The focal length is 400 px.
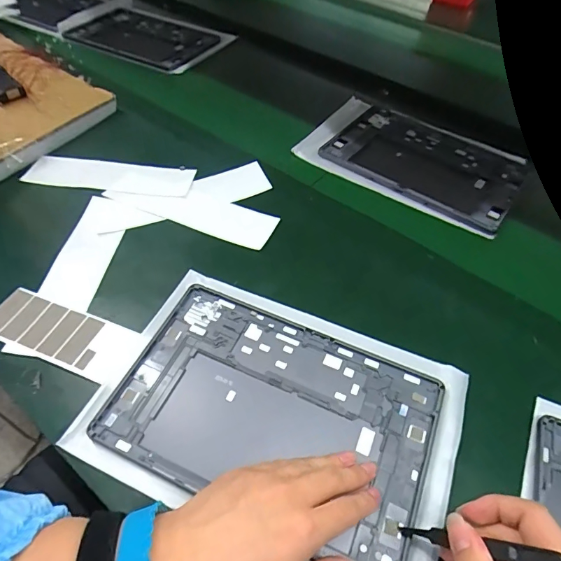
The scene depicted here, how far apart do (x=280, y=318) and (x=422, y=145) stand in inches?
14.82

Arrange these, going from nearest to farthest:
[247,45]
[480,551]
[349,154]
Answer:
[480,551] → [349,154] → [247,45]

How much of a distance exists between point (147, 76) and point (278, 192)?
37.3cm

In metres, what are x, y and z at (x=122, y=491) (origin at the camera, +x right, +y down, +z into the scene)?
(-0.119, 0.159, 0.297)

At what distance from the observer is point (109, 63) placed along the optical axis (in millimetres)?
727

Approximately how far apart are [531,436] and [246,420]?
233mm

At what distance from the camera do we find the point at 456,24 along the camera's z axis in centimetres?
106.4

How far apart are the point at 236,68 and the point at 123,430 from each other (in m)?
0.680

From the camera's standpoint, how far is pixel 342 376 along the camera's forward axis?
0.356 m

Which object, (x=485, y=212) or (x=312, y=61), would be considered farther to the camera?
(x=312, y=61)

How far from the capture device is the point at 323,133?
0.585m

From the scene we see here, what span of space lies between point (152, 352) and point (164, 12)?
2.720 feet

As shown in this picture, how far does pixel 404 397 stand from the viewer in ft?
1.131

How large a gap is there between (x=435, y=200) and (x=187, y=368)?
368mm

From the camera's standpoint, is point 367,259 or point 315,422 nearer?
point 315,422

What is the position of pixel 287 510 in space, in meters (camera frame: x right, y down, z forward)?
(0.004, 0.137, 0.236)

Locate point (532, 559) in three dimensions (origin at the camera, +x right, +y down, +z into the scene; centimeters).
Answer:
(13.0, 14.4, 20.5)

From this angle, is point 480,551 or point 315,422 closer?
point 480,551

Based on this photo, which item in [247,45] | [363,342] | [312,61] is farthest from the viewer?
[312,61]

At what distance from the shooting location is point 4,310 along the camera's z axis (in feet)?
1.288

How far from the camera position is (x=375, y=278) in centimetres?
41.7

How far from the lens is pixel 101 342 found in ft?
1.222

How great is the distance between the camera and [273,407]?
0.338 m
